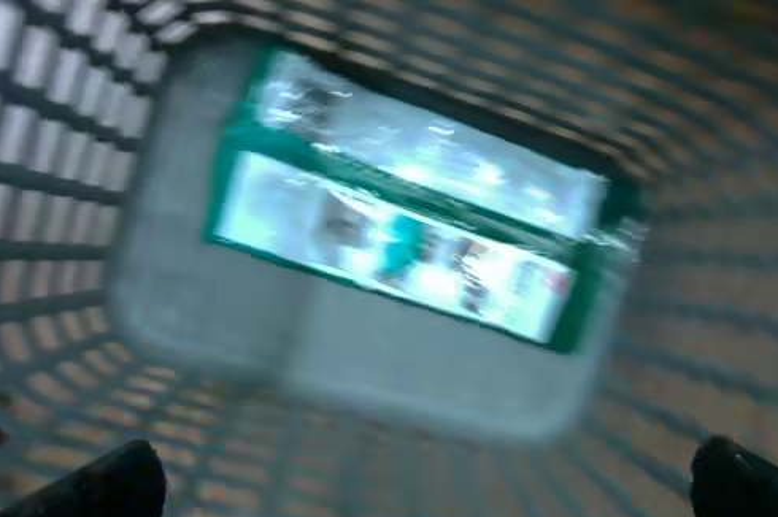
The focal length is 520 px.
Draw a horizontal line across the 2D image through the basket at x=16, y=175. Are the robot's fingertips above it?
no

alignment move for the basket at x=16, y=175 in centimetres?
19.1 centimeters to the left, 1.5 centimeters up

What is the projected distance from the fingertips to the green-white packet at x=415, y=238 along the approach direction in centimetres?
27.8 centimeters

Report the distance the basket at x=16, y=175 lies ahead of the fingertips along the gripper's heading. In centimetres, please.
16.3 centimeters

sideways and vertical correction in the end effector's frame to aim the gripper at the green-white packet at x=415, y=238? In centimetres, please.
1.1 centimeters to the left, 6.0 centimeters down

